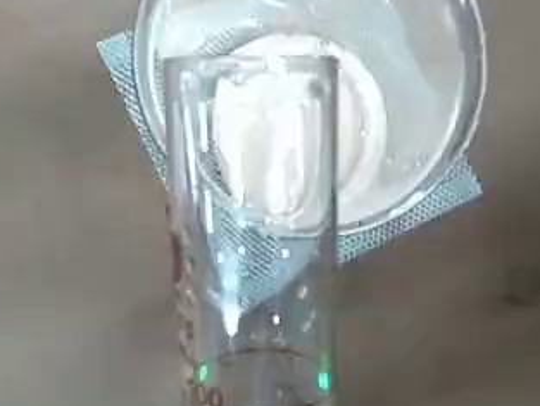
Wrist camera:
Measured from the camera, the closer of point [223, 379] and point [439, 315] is point [223, 379].
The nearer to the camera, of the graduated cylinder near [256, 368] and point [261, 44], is the graduated cylinder near [256, 368].
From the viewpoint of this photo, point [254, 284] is 12.5cm away.
